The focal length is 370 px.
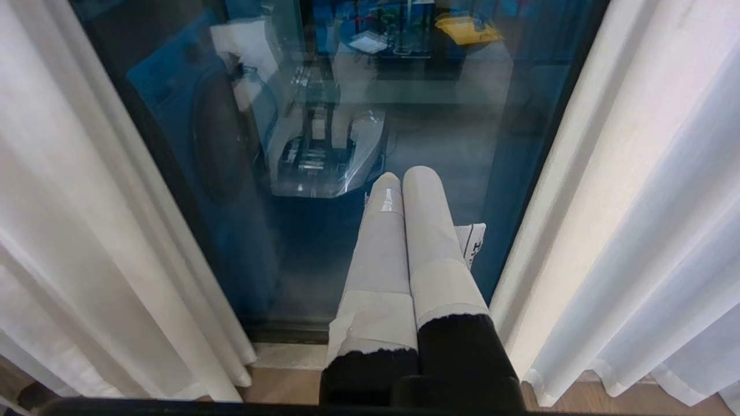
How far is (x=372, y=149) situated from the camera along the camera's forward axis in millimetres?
716

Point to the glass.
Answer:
(231, 203)

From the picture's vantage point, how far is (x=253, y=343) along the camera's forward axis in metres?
1.26

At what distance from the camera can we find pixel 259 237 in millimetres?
933

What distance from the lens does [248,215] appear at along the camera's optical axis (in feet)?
2.89

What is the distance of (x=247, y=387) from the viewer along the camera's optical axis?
3.799ft

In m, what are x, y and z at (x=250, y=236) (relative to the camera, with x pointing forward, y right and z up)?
(0.933, -0.306, -0.066)

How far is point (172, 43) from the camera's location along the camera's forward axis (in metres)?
0.61

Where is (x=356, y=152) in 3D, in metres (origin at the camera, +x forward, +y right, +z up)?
(0.727, -0.031, 0.109)

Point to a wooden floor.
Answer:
(277, 392)

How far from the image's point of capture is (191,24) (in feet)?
1.91

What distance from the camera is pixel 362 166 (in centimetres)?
74.8
